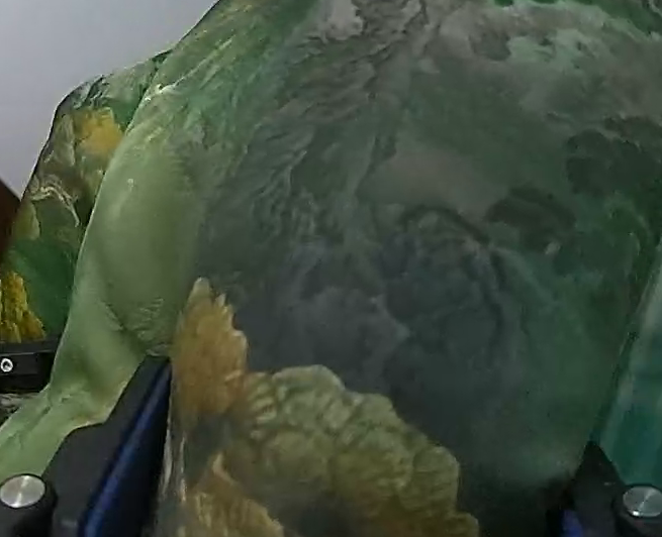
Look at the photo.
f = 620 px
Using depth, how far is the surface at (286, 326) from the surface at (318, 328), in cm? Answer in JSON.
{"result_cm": 0.5}

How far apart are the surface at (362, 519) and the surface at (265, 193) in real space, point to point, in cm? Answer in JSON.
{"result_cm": 4.7}

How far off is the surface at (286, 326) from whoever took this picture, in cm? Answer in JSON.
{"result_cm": 8.0}

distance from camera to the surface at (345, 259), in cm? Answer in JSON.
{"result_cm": 8.0}

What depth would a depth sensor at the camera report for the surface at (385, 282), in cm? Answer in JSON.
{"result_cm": 7.8}

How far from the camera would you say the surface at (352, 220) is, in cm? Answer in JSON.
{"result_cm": 8.2}

